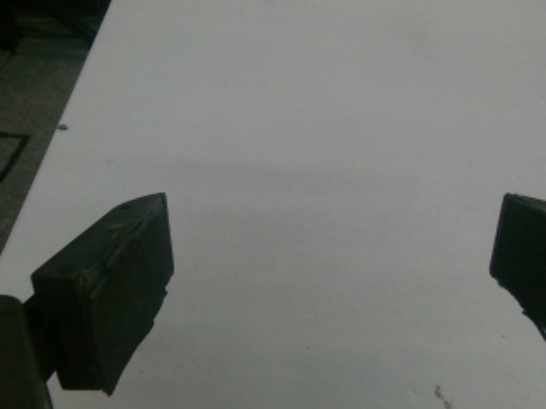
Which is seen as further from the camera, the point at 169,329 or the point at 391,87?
the point at 391,87

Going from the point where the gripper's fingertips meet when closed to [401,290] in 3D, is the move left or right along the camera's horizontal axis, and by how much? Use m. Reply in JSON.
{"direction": "right", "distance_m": 0.033}

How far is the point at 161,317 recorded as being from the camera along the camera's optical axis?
0.122 m

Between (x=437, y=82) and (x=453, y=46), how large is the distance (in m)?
0.060

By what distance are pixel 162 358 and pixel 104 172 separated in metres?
0.080

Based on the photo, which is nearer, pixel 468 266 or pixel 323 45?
pixel 468 266

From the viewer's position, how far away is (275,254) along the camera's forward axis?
0.464 feet

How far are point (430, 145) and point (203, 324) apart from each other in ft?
0.490

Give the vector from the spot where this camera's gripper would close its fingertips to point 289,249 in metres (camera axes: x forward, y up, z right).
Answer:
(0.032, -0.011, -0.010)

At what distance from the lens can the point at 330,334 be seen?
126mm

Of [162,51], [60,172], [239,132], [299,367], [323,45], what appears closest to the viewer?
[299,367]

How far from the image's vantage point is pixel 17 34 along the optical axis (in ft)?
3.175

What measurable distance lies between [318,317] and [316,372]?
0.059 feet

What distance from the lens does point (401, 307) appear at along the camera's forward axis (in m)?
0.136

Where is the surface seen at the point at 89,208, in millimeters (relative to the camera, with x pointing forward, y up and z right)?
(143, -2, -69)

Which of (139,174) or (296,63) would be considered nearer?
(139,174)

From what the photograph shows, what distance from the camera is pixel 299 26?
0.832 feet

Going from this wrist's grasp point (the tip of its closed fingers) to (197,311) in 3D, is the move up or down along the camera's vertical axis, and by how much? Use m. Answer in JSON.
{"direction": "down", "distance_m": 0.029}

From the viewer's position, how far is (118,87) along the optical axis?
7.36 inches

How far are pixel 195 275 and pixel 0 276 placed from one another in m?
0.060

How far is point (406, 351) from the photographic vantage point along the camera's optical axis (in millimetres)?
126

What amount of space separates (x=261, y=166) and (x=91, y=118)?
0.081 meters

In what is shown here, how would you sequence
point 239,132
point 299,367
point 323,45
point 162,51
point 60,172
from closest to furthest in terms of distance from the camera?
point 299,367, point 60,172, point 239,132, point 162,51, point 323,45

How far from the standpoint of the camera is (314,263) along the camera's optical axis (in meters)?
0.142

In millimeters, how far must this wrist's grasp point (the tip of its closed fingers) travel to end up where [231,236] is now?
46

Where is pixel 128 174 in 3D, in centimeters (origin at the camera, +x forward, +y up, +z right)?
(15.5, 1.2, -5.9)

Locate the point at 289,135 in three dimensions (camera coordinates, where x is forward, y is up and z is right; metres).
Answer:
(0.184, 0.034, 0.008)
